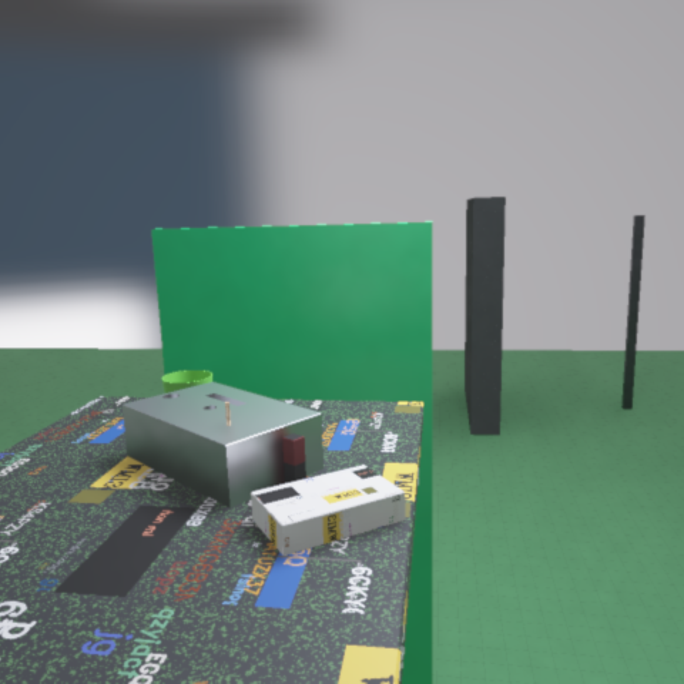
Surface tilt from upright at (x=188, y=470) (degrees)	0 deg
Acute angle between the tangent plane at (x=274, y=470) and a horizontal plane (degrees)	90 deg
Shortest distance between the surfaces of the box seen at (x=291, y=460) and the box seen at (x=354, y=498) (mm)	37 mm
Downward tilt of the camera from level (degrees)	12 deg
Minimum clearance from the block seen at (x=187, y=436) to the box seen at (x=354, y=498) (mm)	36 mm
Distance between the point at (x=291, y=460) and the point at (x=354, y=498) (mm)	104 mm
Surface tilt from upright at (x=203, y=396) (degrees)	89 deg
